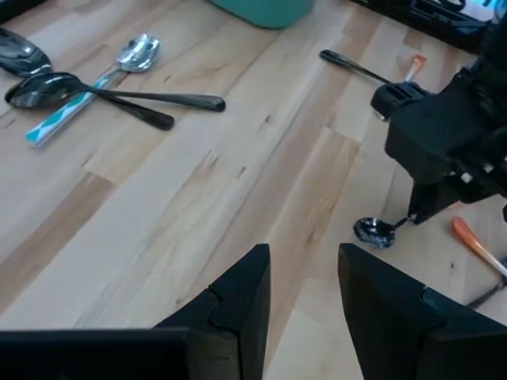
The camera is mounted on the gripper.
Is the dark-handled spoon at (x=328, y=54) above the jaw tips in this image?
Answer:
Yes
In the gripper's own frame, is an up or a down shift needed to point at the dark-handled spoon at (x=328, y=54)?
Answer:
Up
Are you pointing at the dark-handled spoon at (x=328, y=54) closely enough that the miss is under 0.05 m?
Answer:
No
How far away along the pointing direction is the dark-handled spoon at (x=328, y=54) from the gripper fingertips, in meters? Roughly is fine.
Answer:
0.40 m
